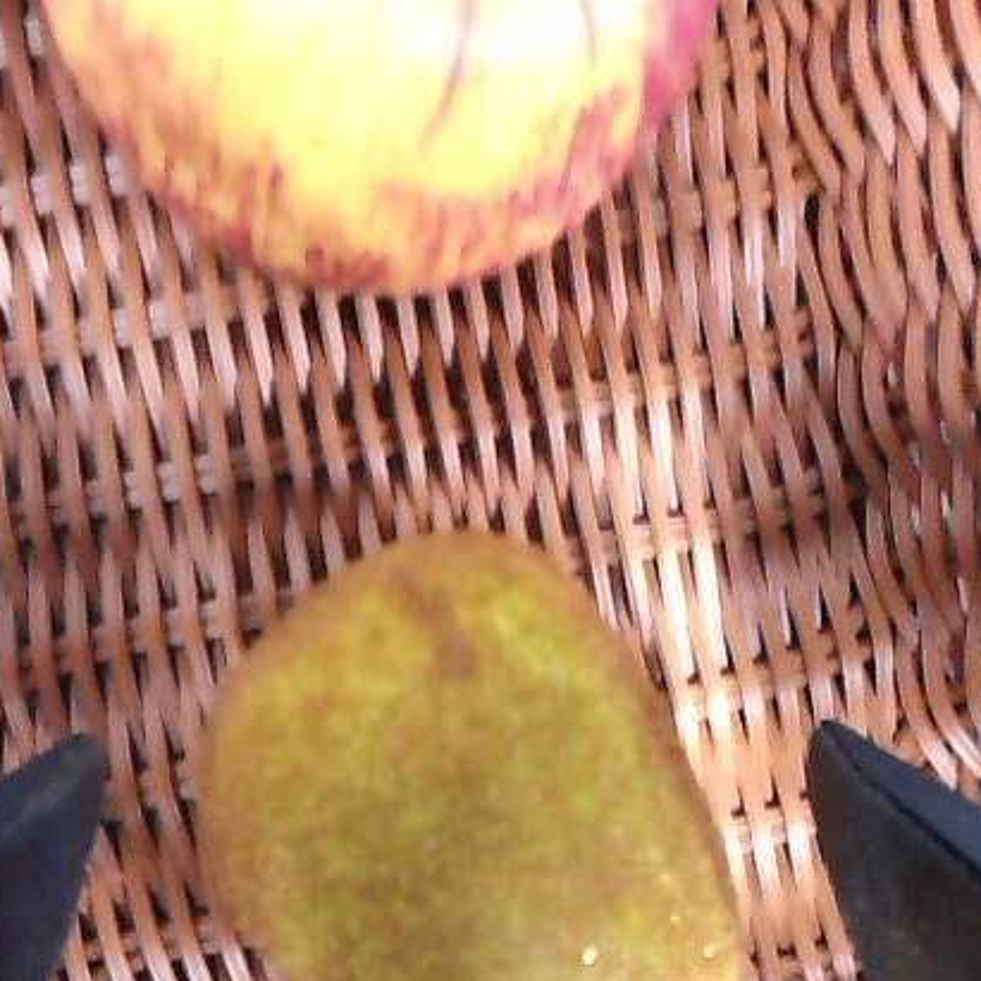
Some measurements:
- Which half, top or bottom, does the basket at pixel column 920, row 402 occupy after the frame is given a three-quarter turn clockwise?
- Top
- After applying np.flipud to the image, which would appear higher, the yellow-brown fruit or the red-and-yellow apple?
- The yellow-brown fruit
